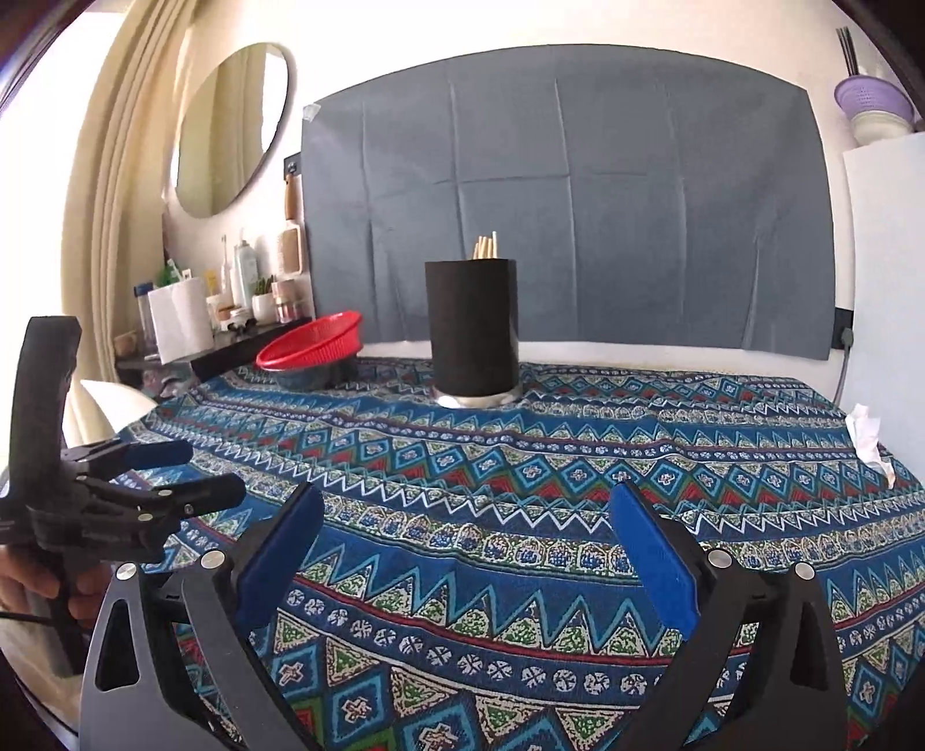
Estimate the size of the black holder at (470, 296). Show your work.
Real span ~ 15.2 cm
Edges: (470, 260), (476, 397)
Span in the image = sqrt((476 - 470)**2 + (397 - 260)**2) = 137 px
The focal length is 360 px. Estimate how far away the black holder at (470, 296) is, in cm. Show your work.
Distance = focal length * real span / span in the image = 360 * 15.2 / 137 = 39.9 cm
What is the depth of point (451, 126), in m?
0.555
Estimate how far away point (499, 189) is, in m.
0.575
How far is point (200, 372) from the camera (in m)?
0.508
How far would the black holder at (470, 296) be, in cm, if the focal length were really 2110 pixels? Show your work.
Distance = focal length * real span / span in the image = 2110 * 15.2 / 137 = 234.1 cm
